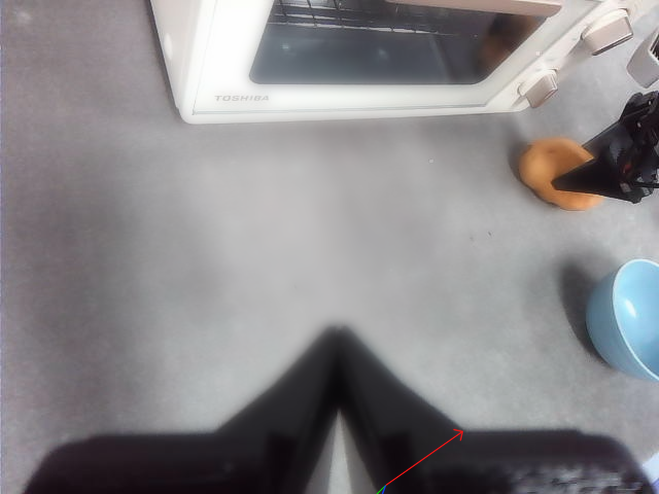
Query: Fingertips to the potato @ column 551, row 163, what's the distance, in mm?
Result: 442mm
